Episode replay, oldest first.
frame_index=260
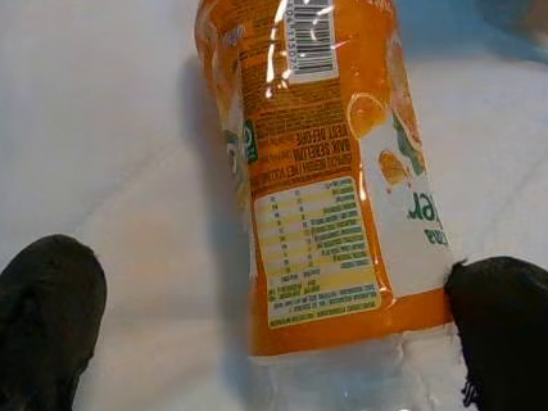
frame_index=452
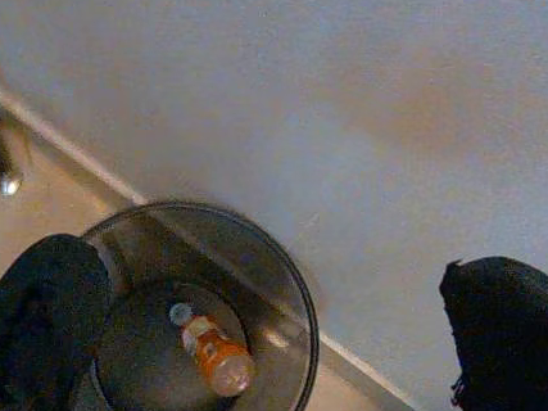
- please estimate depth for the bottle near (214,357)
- The camera is 57.3 centimetres from the bottle near (214,357).
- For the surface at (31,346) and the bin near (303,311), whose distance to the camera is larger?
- It's the bin near (303,311).
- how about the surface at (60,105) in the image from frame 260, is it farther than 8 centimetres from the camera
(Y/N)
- Y
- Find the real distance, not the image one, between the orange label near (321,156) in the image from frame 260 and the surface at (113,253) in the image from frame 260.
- Close to 6.5 centimetres.
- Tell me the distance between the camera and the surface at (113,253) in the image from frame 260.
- Around 14.1 centimetres.
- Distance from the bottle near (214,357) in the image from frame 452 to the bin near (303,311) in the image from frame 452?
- It's about 15.3 centimetres.
